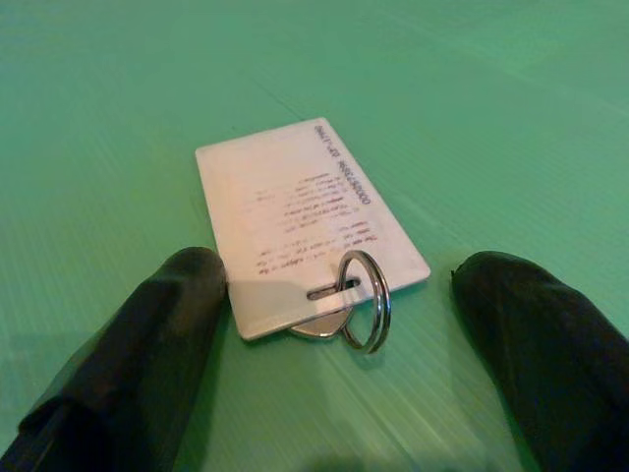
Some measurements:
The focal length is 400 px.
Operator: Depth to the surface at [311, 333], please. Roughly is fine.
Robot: Approx. 0.10 meters.
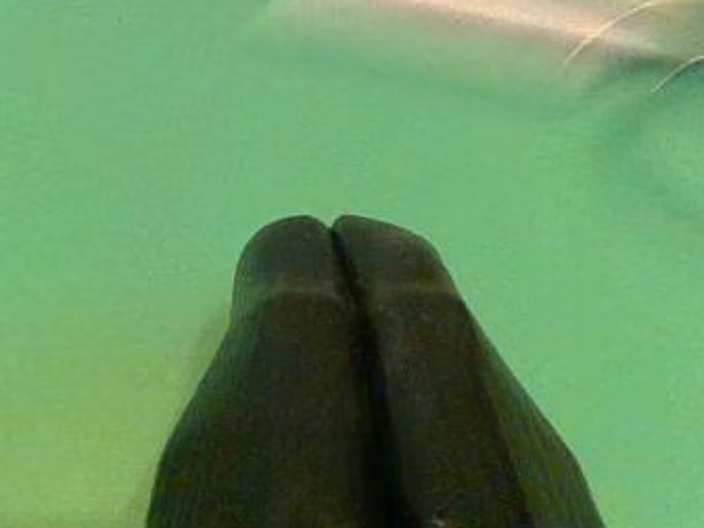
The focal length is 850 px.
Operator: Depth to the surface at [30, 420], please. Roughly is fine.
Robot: Approx. 0.14 meters.
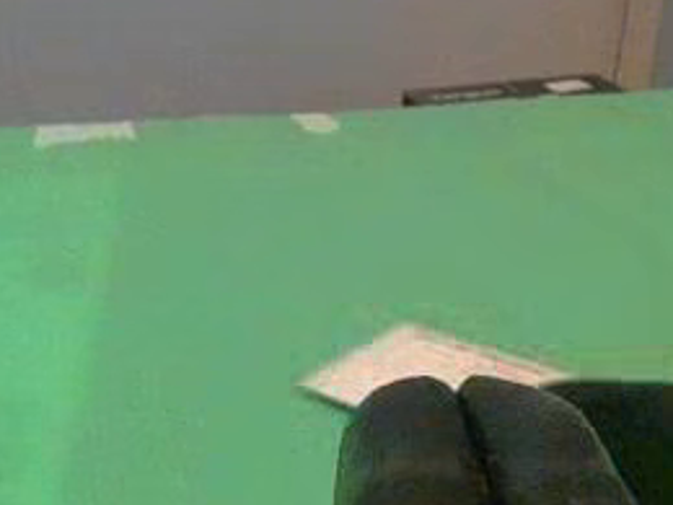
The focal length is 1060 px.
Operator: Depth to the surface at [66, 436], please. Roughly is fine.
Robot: Approx. 0.28 meters.
